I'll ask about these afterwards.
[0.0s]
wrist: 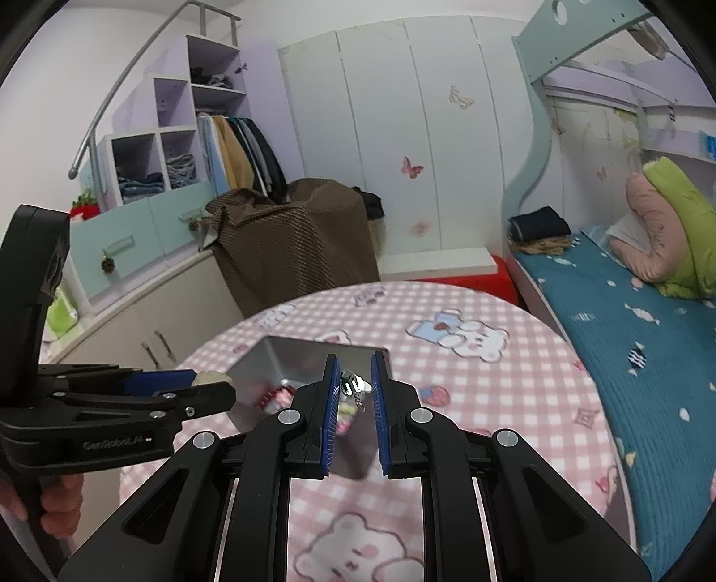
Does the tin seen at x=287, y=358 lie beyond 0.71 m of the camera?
No.

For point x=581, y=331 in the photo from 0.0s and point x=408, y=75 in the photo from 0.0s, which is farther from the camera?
Point x=408, y=75 in the photo from 0.0s.

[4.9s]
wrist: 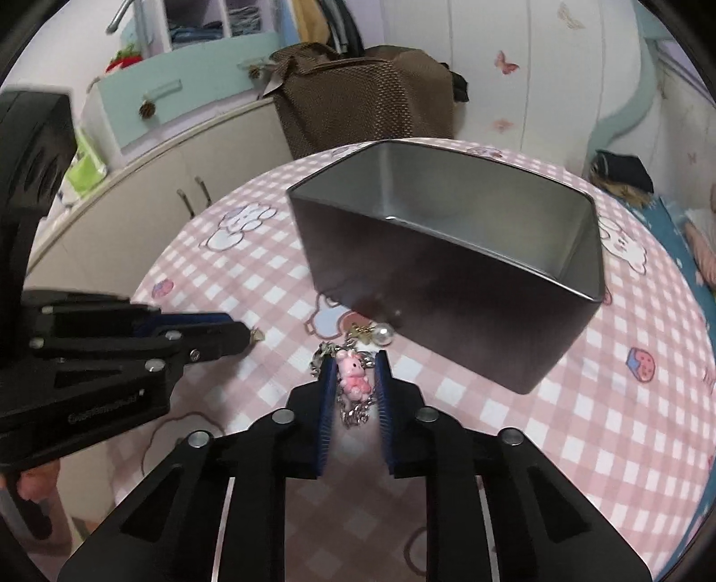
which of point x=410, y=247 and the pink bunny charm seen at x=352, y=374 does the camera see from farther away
The pink bunny charm seen at x=352, y=374.

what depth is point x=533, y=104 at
0.908 m.

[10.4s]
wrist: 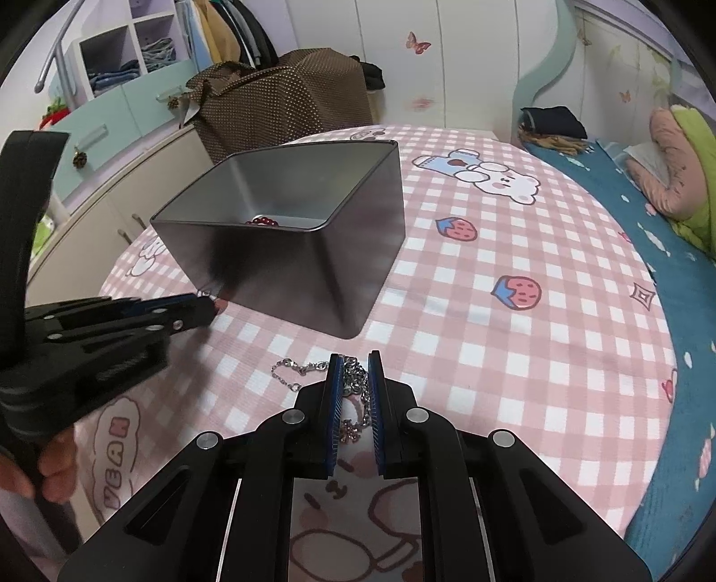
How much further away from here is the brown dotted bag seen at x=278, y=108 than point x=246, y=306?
0.520 m.

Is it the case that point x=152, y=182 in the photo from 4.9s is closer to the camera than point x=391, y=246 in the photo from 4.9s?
No.

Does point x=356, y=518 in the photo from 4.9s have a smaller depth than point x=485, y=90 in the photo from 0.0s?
Yes.

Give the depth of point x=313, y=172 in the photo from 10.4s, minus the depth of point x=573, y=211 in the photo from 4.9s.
0.065 m.

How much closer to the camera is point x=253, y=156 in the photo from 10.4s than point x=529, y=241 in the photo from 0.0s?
0.965 m.

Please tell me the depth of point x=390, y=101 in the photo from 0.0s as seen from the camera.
1.250 m.

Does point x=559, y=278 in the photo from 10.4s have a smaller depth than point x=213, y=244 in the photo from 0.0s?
Yes.

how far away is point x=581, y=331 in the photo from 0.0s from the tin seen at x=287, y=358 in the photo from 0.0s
0.840 m.

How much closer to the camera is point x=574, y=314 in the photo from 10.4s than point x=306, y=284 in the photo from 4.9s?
0.058 m.

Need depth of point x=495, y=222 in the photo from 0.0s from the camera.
1.419 m.

